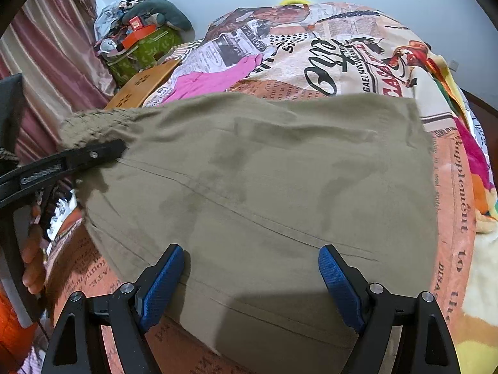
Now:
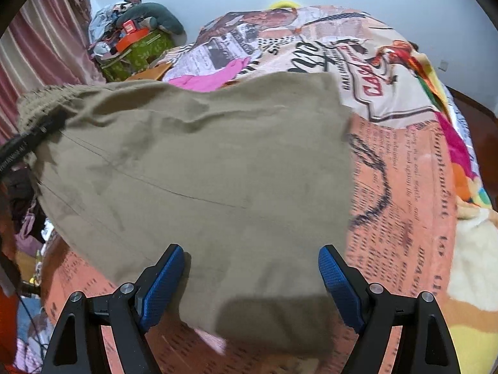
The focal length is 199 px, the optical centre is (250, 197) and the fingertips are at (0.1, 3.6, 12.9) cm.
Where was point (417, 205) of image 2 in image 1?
[437, 218]
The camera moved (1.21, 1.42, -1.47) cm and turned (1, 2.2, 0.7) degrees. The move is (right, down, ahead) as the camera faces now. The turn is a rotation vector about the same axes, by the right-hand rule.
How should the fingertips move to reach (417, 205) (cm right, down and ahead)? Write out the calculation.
Match in image 1: (437, 218)
Lens distortion: too large to triangulate
Depth by eye ≈ 16.6 cm
Right of the camera ≈ 18.9 cm
Down from the camera ≈ 0.9 cm
From the fingertips = (right, down, depth) − fingertips = (18.9, 0.9, 16.6) − (0.1, 3.6, 12.9) = (18.8, -2.7, 3.7) cm
Between the fingers? no
